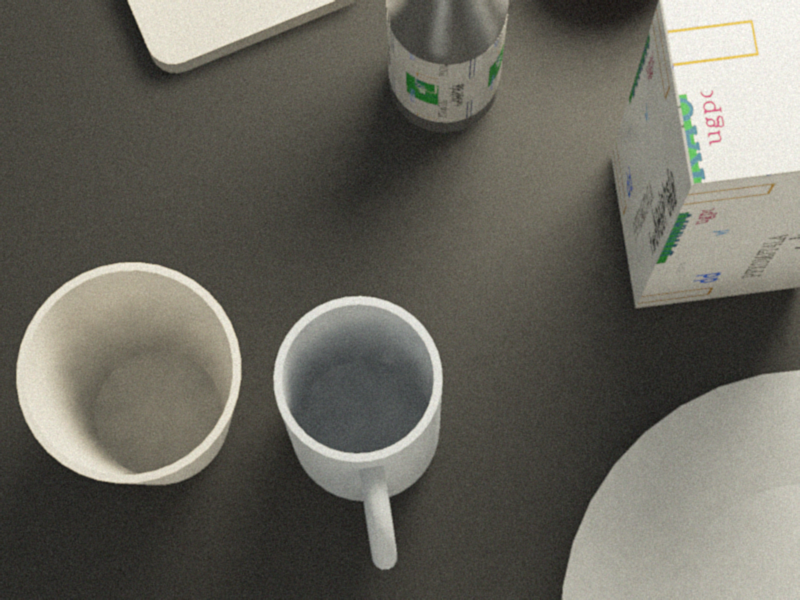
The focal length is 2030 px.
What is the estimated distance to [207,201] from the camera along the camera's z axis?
0.928 meters

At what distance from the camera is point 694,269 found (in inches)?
33.64

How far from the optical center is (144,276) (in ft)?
2.703

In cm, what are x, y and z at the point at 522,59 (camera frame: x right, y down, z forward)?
(5.7, -11.2, 94.2)

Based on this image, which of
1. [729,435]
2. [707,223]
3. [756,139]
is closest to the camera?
[756,139]

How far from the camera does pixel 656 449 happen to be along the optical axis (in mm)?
881

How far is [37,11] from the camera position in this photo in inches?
37.40

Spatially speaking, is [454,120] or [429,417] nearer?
[429,417]

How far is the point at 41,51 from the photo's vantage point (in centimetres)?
94.5

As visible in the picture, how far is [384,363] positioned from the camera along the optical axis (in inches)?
35.66

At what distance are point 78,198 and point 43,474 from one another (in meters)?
0.128

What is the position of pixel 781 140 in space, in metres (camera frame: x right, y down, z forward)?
(0.137, -0.057, 0.730)

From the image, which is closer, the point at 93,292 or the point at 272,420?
the point at 93,292

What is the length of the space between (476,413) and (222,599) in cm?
13.9

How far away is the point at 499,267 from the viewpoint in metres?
0.920

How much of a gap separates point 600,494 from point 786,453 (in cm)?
8.6

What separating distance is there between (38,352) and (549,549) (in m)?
0.239

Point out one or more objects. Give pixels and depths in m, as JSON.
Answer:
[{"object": "mug", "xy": [361, 404], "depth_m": 0.902}]
